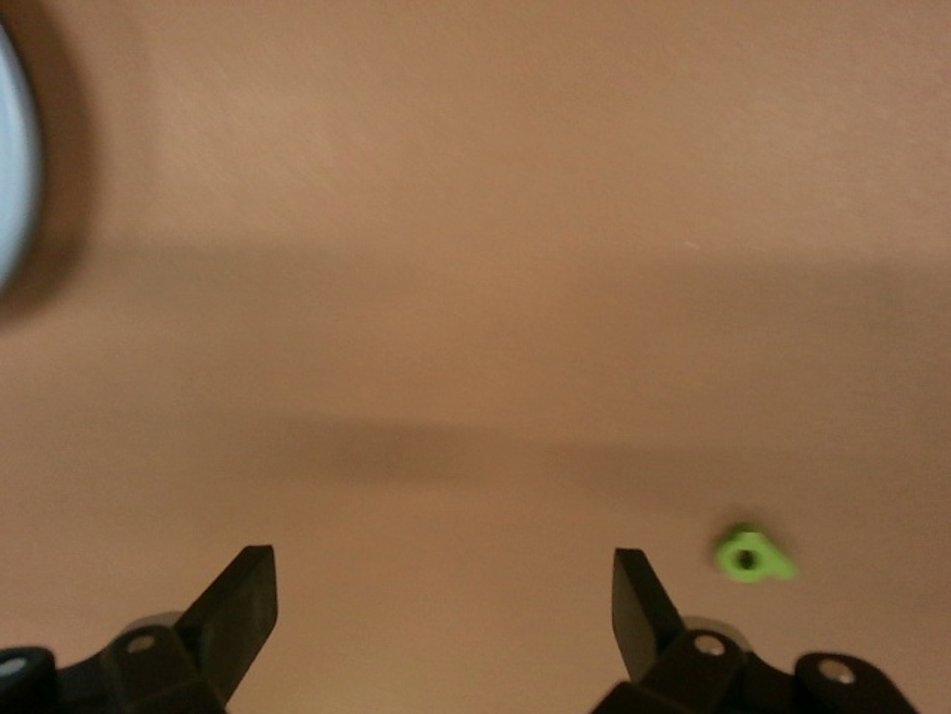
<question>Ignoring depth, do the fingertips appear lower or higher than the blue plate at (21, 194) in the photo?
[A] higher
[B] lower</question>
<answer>B</answer>
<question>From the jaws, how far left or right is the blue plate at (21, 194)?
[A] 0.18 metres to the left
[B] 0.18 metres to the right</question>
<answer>A</answer>
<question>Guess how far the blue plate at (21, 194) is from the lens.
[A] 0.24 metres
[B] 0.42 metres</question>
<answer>A</answer>
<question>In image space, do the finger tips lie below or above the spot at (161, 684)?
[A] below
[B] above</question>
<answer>B</answer>
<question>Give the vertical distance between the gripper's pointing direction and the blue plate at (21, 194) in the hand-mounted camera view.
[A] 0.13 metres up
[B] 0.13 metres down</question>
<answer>A</answer>
